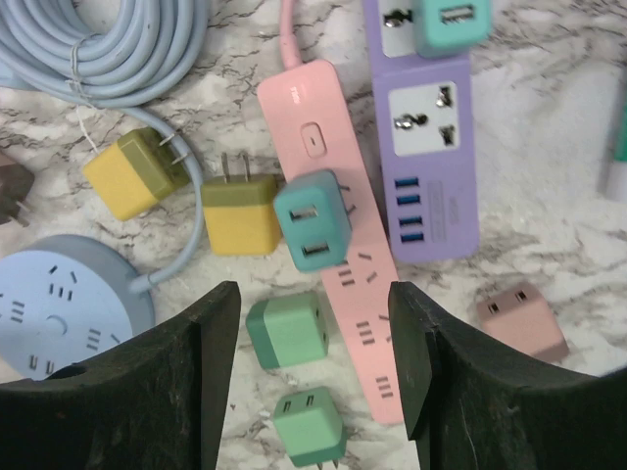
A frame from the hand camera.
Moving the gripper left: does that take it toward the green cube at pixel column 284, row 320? yes
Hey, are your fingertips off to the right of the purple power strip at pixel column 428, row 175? no
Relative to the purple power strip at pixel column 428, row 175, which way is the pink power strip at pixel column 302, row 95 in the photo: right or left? left
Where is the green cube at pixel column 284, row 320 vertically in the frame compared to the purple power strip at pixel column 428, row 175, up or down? down
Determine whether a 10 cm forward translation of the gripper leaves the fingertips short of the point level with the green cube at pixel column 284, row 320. no
